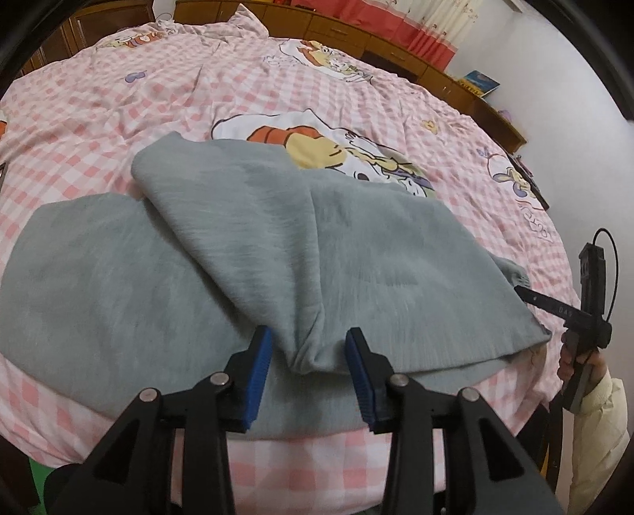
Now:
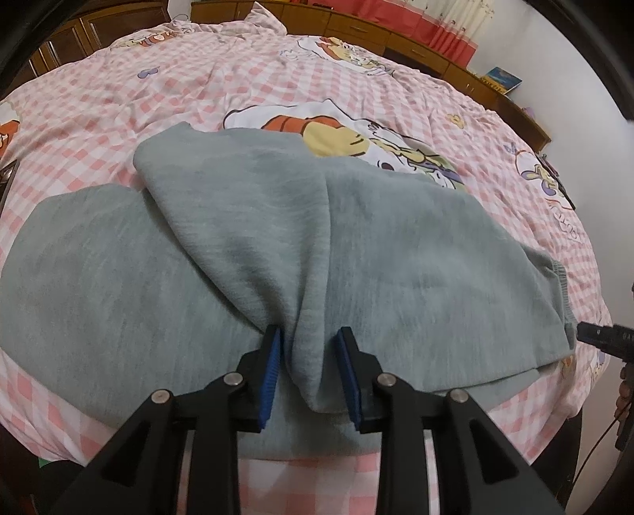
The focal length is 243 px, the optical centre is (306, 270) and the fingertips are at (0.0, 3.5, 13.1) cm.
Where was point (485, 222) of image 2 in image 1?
[453, 226]
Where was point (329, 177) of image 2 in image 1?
[313, 189]
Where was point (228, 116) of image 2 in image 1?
[215, 126]
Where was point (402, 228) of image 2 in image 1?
[377, 233]
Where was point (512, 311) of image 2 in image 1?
[479, 305]
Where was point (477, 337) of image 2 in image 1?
[444, 328]
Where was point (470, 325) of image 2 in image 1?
[440, 316]
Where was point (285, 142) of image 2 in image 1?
[271, 155]
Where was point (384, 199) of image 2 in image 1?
[361, 208]
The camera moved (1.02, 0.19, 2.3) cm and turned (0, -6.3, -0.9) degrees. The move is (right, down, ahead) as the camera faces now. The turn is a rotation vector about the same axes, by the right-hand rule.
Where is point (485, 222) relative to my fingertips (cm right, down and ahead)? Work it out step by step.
Match in image 1: (453, 226)
Lens distortion: too large to triangulate
Depth by eye ~ 18.0 cm
Right of the camera ~ 16.8 cm
Down from the camera ~ -4.6 cm
From the fingertips = (right, down, depth) - fingertips = (16.8, -4.6, 18.0) - (0.0, 3.5, 13.1) = (16.8, -8.1, 4.9) cm
Would closing now pinch that exact spot? no
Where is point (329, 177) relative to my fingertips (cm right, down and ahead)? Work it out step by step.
Match in image 1: (313, 189)
Lens distortion: too large to triangulate
Depth by eye ~ 14.3 cm
Right of the camera ~ 1.4 cm
Down from the camera ~ -5.8 cm
From the fingertips = (right, down, depth) - fingertips = (1.4, -5.8, 14.3) - (0.0, 3.5, 13.1) = (1.4, -9.3, 1.2) cm
Would closing now pinch that exact spot? no
